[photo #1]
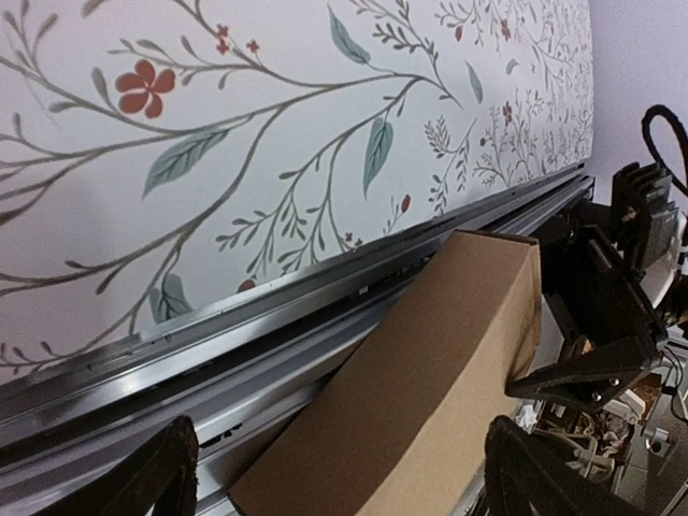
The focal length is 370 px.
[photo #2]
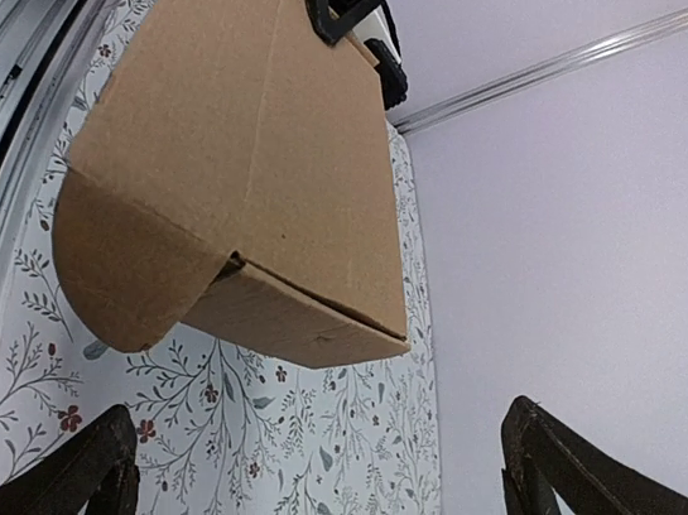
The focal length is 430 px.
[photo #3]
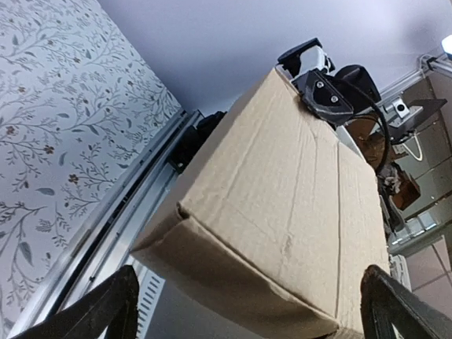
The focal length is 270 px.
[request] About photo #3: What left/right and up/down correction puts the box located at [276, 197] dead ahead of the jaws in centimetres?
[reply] 1.1 cm to the right, then 1.8 cm up.
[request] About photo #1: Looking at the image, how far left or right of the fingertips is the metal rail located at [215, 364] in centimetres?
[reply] 4.9 cm to the left.
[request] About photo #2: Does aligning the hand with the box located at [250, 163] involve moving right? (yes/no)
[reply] No.
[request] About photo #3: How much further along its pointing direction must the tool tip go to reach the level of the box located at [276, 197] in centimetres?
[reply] 3.4 cm.
